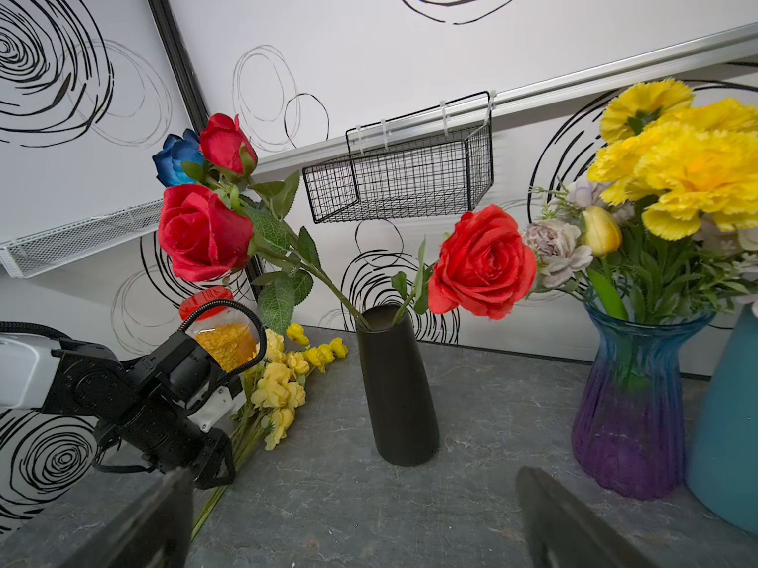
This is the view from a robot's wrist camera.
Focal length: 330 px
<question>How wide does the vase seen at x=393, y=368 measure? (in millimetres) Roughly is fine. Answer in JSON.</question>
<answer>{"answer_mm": 85}</answer>
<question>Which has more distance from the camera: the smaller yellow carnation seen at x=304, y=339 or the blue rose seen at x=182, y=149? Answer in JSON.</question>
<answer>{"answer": "smaller yellow carnation"}</answer>
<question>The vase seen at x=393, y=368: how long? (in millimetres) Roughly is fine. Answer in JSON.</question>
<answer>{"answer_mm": 219}</answer>
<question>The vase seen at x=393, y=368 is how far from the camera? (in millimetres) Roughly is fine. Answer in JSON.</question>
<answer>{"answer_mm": 424}</answer>
